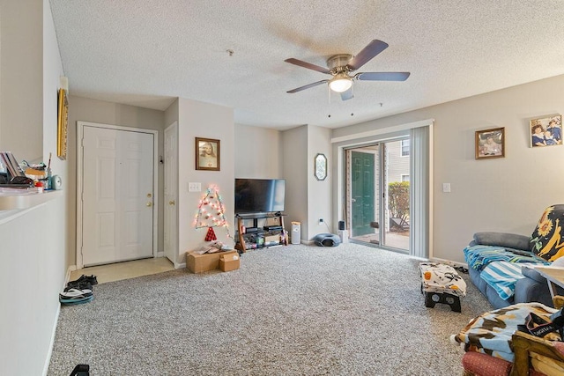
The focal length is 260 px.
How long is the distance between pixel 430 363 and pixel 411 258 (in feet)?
8.97

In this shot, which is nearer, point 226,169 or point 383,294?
point 383,294

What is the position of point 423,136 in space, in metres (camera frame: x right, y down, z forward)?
(2.28, -0.84, 4.20)

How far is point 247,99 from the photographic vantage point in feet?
12.5

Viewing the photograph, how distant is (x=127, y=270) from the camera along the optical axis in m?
3.59

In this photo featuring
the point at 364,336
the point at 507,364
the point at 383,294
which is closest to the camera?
the point at 507,364

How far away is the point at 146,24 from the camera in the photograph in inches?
82.0

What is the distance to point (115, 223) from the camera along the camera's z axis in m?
3.93

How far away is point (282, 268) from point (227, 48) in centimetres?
280

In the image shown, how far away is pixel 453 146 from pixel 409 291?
2.31m

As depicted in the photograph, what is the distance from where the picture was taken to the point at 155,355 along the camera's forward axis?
5.82 feet

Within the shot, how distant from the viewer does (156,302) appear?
2590 millimetres

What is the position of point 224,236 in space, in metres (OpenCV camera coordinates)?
(-0.90, 0.76, 4.08)

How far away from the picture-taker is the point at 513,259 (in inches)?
99.3

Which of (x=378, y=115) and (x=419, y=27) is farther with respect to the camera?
(x=378, y=115)

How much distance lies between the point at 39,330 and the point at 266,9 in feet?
8.17

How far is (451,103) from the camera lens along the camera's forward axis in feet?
12.7

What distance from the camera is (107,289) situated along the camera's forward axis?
290 cm

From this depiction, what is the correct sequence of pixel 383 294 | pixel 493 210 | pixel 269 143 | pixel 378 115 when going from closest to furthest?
1. pixel 383 294
2. pixel 493 210
3. pixel 378 115
4. pixel 269 143

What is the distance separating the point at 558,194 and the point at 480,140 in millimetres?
1028

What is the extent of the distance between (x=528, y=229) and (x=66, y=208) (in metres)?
5.68

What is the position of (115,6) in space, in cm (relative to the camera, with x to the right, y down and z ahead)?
(-120, -131, 188)

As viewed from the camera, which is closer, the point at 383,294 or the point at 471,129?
the point at 383,294
